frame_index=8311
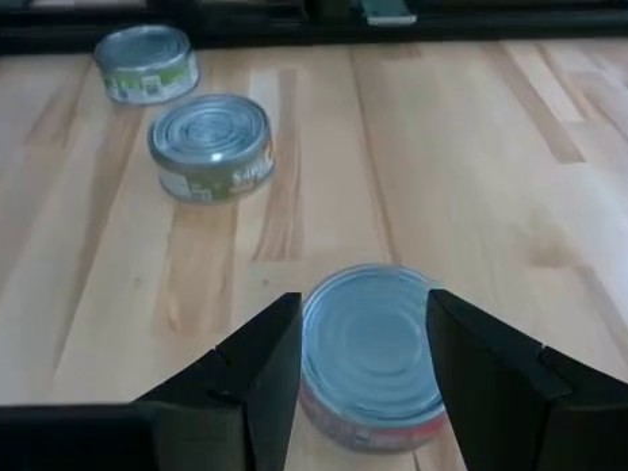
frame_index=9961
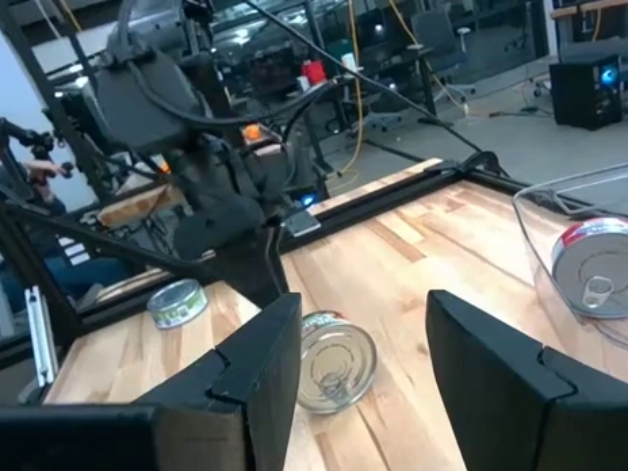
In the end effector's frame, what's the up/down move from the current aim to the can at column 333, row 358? You need 175 mm down.
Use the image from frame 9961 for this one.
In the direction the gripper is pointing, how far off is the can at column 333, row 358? Around 230 mm forward.
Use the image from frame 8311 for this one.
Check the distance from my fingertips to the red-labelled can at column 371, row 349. Around 96 mm, I'd say.
